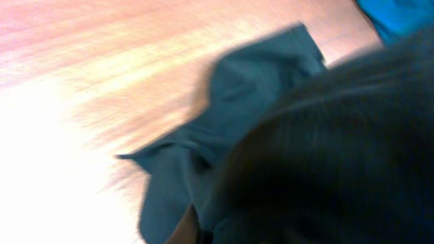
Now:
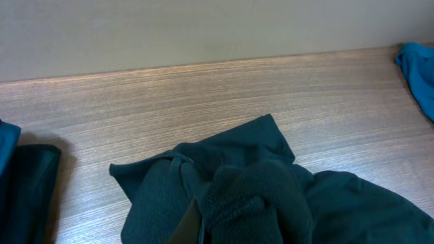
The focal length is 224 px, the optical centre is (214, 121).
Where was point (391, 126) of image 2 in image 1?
[330, 29]
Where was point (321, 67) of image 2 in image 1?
out of view
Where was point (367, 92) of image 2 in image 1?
out of view
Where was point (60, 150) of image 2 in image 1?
out of view
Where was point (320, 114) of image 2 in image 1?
[245, 26]
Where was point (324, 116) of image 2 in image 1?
[250, 28]
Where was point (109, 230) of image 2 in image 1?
out of view
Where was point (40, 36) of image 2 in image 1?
out of view
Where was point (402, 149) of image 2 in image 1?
[343, 55]
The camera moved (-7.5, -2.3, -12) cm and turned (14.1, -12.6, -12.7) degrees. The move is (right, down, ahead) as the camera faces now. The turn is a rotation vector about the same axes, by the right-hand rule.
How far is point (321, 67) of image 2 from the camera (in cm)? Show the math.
In image 1: out of view, so can't triangulate
Estimated depth ≈ 51.5 cm
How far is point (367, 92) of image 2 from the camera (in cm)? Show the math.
In image 1: out of view, so can't triangulate
Estimated depth ≈ 50.2 cm
